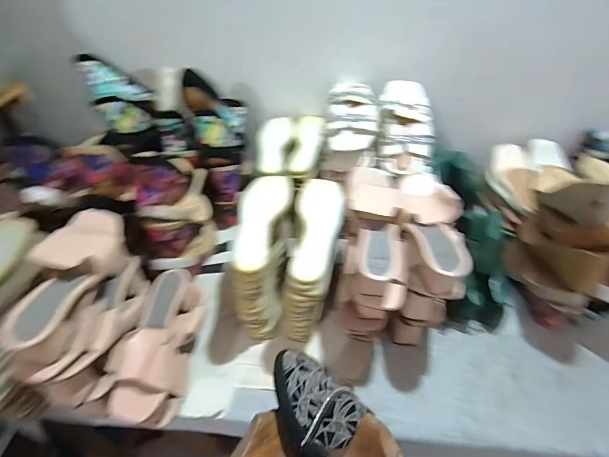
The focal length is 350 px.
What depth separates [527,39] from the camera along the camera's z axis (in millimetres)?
1330

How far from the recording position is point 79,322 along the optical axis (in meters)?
0.498

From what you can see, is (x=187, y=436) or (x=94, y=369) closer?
(x=94, y=369)

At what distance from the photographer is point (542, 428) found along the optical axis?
1.905ft

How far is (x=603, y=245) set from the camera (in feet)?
1.777

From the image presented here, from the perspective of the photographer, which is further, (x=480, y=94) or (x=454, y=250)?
(x=480, y=94)

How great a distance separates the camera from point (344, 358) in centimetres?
64.9

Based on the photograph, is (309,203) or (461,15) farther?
(461,15)

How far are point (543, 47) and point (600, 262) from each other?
112.7 cm

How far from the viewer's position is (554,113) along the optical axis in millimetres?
1355

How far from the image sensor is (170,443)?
1191 millimetres

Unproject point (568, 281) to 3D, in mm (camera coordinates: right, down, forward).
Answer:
(450, 90, 595)

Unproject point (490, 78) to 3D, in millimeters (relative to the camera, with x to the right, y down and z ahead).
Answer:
(784, -631, 1474)

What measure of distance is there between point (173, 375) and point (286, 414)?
0.896 feet

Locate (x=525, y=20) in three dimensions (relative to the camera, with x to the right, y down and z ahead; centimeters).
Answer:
(82.6, -77.6, 130.3)

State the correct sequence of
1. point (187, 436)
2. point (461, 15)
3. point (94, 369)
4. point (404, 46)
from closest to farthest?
point (94, 369), point (187, 436), point (461, 15), point (404, 46)

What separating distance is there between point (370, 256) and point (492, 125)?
4.284 feet

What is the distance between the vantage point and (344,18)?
1.183 metres

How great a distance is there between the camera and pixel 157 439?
1.229 meters

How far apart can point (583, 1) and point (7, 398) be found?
1.835 metres

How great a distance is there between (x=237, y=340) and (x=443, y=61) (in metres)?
1.432

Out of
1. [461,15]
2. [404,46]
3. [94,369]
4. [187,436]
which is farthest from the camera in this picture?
[404,46]

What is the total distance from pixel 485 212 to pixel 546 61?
90.6 centimetres
